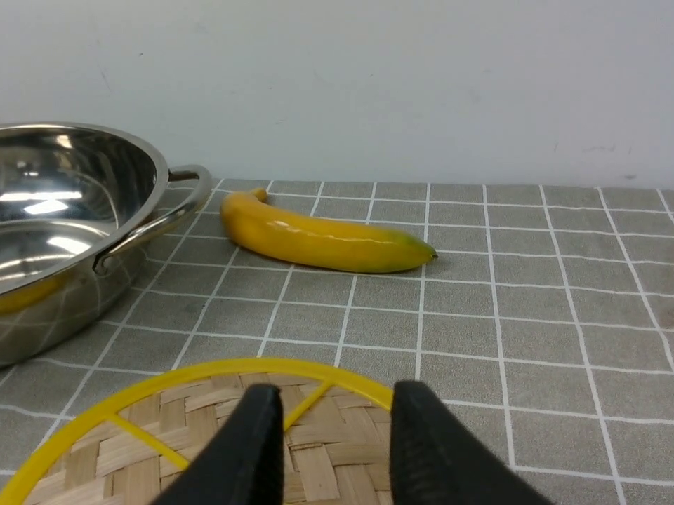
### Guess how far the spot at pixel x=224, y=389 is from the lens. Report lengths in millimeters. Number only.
330

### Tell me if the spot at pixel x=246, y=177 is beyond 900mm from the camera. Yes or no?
no

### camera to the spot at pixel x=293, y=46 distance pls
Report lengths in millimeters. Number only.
536

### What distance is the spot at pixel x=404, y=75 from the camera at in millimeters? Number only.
540

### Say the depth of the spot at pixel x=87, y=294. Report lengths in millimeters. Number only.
385

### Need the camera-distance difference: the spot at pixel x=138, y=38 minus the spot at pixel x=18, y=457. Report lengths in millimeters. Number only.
225

